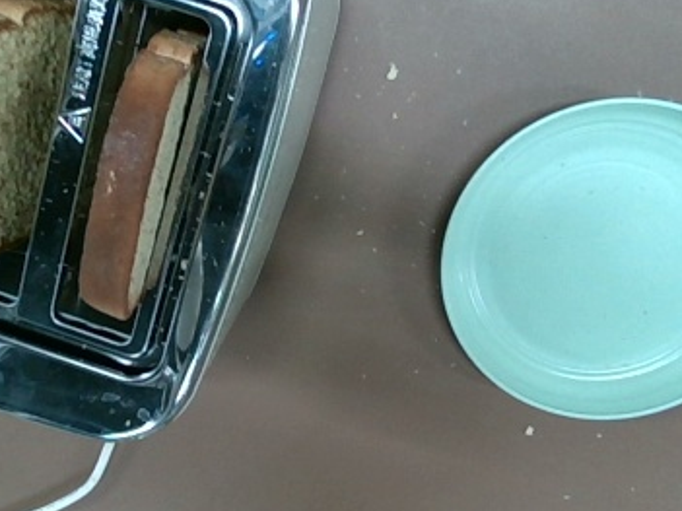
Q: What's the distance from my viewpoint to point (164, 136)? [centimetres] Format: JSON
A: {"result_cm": 25.9}
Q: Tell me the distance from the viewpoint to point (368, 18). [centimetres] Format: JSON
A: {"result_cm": 44.8}
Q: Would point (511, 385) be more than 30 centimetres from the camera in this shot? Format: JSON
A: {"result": true}
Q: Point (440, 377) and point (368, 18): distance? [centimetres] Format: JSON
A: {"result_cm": 23.5}
